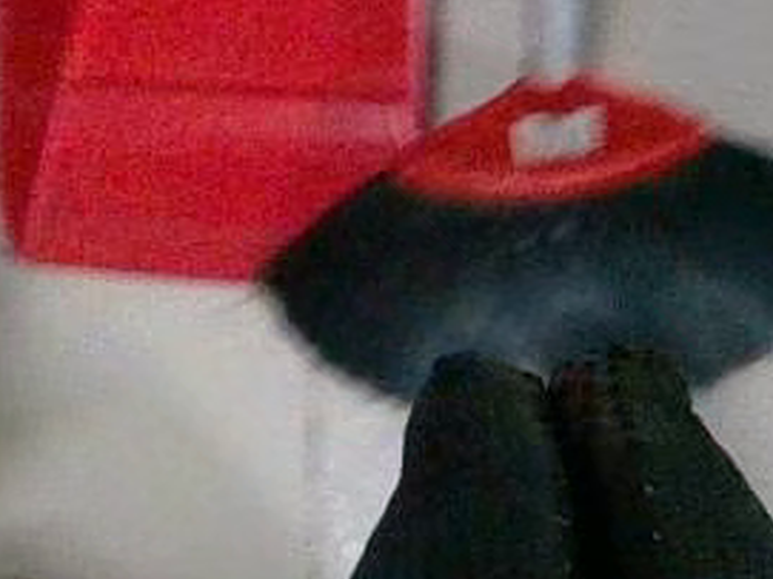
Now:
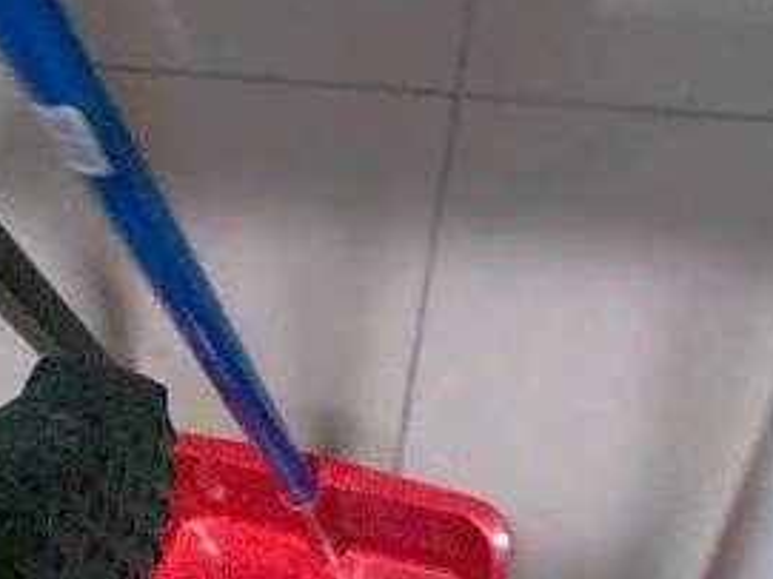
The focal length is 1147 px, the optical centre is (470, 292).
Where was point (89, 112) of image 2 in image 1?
out of view
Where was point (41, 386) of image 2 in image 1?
on the gripper
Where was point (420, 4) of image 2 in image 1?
out of view
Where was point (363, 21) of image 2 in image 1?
out of view
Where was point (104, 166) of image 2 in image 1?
out of view
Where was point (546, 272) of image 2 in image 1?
out of view
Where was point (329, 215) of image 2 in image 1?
out of view
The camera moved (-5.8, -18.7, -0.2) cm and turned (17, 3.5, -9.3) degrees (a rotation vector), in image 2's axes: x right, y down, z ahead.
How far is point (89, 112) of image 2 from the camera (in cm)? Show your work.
In image 1: out of view, so can't triangulate
Depth ≈ 29.4 cm
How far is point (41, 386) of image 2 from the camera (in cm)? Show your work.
In image 1: it moves with the camera, so can't triangulate
Depth ≈ 9.2 cm
